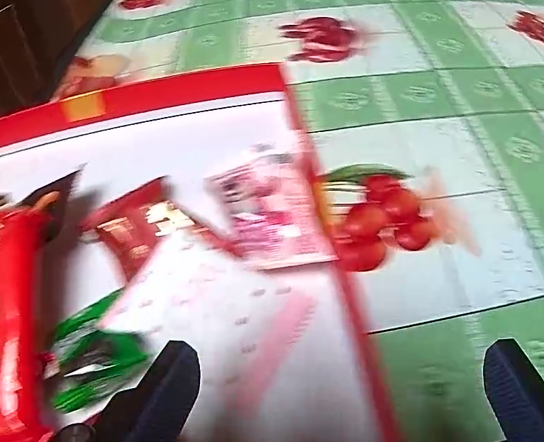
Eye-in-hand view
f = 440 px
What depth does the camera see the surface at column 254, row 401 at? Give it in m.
It's about 0.154m away.

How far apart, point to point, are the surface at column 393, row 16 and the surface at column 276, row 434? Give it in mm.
~359mm

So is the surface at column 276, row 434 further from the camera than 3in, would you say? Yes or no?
Yes.

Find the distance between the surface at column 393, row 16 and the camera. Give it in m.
Roughly 0.362m from the viewpoint.

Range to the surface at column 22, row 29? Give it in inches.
Depth: 47.3in.

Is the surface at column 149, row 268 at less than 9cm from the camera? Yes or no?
No.

